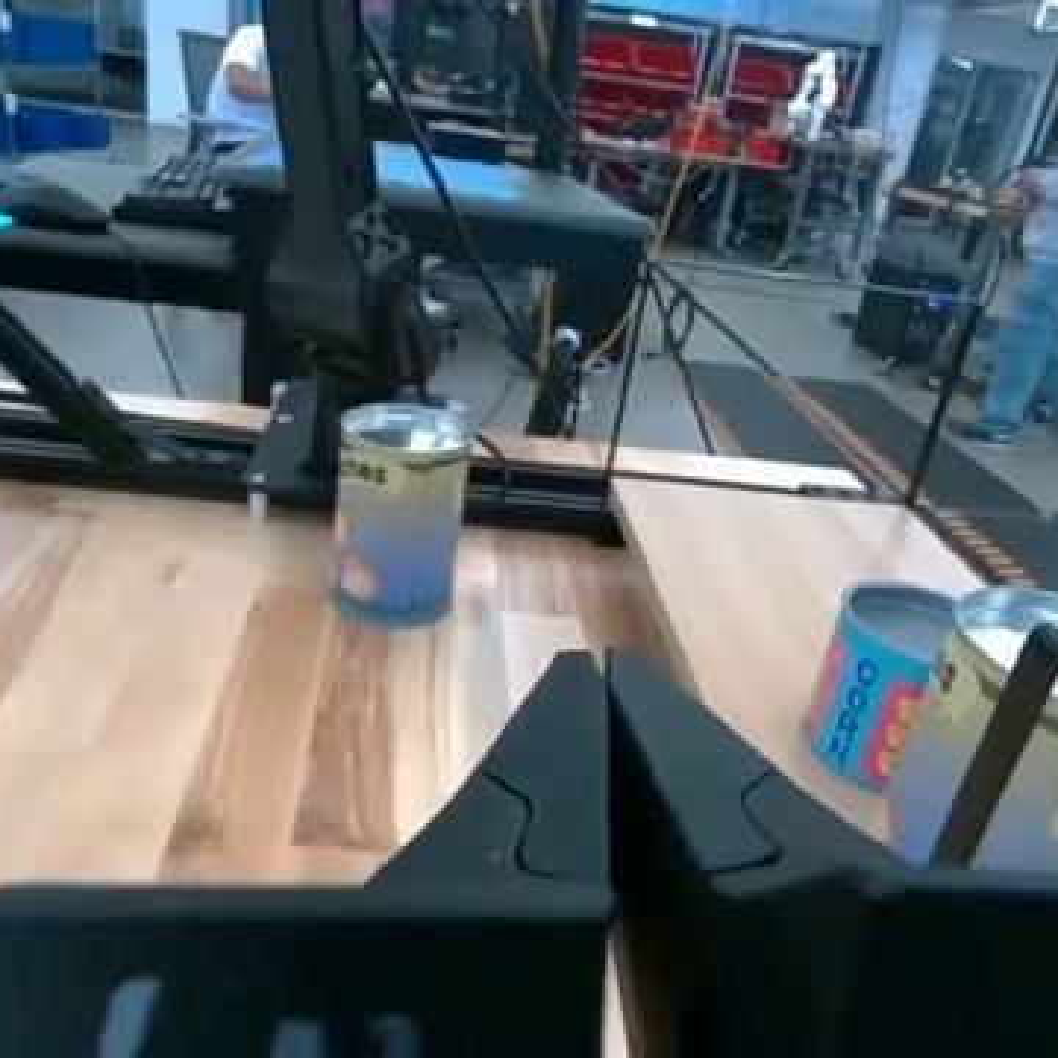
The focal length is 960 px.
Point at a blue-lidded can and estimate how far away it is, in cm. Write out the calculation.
Pixel: (897, 615)
Opposite edges: (843, 777), (907, 585)
Apparent size = √((907 - 843)² + (777 - 585)²) = 202 px
True size ≈ 7.8 cm
Distance from the camera = focal length · true size / apparent size = 960 · 7.8 / 202 = 37.1 cm
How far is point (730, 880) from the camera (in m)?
0.060
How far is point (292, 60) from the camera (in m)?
0.470
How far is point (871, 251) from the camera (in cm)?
408.1
